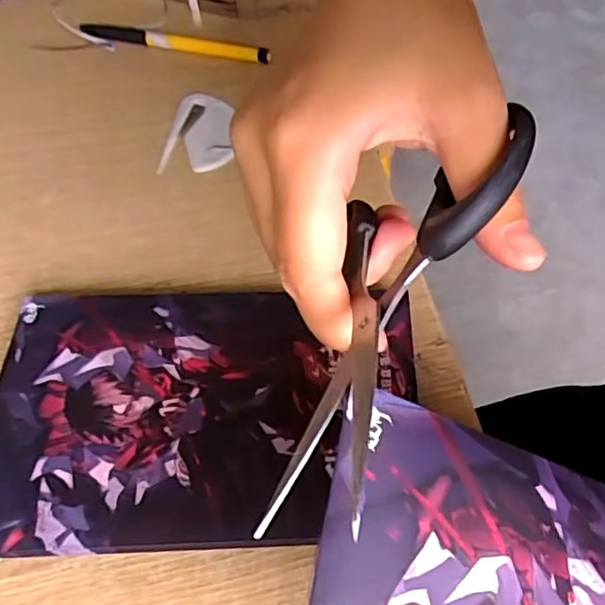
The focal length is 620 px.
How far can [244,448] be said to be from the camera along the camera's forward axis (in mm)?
264

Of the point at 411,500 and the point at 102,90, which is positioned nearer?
the point at 411,500

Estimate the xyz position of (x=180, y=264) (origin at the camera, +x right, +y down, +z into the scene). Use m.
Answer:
(-0.064, -0.019, 0.354)

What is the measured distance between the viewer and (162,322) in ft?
1.01

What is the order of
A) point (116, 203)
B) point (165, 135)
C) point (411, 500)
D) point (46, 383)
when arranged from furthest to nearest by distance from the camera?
point (165, 135)
point (116, 203)
point (46, 383)
point (411, 500)

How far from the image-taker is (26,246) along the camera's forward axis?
0.37 meters

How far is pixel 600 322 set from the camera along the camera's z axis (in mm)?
1166

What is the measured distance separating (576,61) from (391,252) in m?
1.92

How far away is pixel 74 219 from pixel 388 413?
0.917 ft

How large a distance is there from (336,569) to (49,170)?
13.49 inches

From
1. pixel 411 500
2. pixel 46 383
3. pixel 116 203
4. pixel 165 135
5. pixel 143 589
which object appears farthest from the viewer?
pixel 165 135

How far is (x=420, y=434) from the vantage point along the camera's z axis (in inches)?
6.21

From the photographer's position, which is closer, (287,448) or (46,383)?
(287,448)

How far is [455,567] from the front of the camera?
0.477 feet

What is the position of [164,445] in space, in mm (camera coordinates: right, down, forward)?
(-56, 61, 269)

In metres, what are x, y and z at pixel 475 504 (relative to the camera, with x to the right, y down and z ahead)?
(0.045, 0.053, 0.155)

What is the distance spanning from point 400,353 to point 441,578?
151mm

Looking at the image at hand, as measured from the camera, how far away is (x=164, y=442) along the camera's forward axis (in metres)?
0.27

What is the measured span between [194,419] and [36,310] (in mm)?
102

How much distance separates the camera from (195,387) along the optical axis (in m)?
0.28

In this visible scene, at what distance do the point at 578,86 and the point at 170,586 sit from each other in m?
1.76

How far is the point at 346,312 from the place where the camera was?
181 millimetres

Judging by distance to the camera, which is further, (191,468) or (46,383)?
(46,383)
